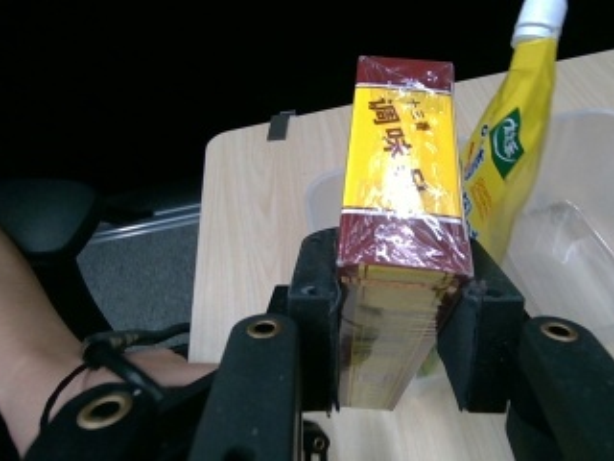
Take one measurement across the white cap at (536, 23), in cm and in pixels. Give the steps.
Actual size ≈ 2.0 cm
Opposite edges: (517, 23), (561, 23)
Apparent size = 561 - 517 = 44 px
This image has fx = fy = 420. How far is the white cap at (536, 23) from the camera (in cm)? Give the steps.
Depth = focal length * actual size / apparent size = 420 * 2.0 / 44 = 19.1 cm
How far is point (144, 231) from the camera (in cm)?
131.4
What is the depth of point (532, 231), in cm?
35.0
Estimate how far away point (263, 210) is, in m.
0.411
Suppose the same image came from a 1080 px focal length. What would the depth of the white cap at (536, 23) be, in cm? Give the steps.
Depth = focal length * actual size / apparent size = 1080 * 2.0 / 44 = 49.1 cm
